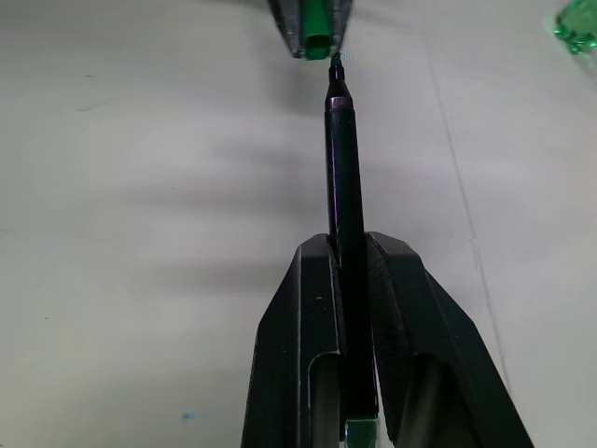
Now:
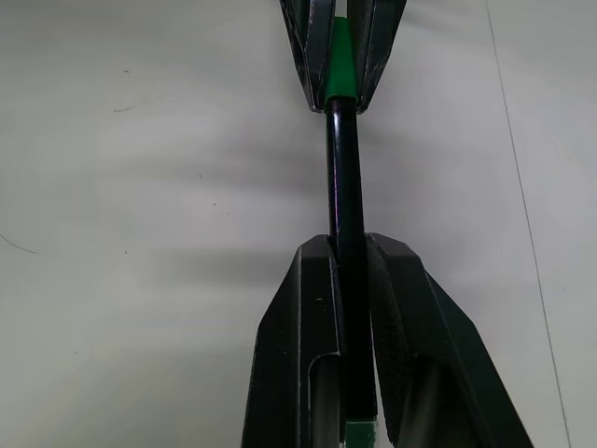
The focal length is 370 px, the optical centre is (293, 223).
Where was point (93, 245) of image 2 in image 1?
[67, 229]
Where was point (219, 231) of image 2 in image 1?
[184, 214]
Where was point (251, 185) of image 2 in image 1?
[211, 173]
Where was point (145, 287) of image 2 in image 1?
[116, 264]
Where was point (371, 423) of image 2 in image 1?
on the gripper
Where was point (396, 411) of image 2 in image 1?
on the gripper
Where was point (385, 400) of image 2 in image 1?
on the gripper
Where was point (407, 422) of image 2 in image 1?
on the gripper
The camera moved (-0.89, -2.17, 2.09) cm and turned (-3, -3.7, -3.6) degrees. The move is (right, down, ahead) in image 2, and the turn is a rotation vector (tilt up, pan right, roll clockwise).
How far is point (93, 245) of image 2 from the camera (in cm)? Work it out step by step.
Match in image 1: (67, 229)
Lens distortion: small
Without the rotation = (67, 229) rotated by (3, 3.7, 3.6) degrees = (99, 197)
Shift in y = 197 − 245 = -48 px
Pixels from centre = 197 − 223 = -26 px
Depth = (focal length × move down − pixels from centre × move ahead) / shift = (370 × (-2.17) − (-26) × 2.09) / (-48) = (-802.9 − (-54.34)) / (-48) = -748.56 / (-48) = 15.6 cm
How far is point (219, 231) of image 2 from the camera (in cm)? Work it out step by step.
Match in image 1: (184, 214)
Lens distortion: small
Without the rotation = (184, 214) rotated by (3, 3.7, 3.6) degrees = (211, 189)
Shift in y = 189 − 231 = -42 px
Pixels from centre = 189 − 223 = -34 px
Depth = (focal length × move down − pixels from centre × move ahead) / shift = (370 × (-2.17) − (-34) × 2.09) / (-42) = (-802.9 − (-71.06)) / (-42) = -731.84 / (-42) = 17.4 cm
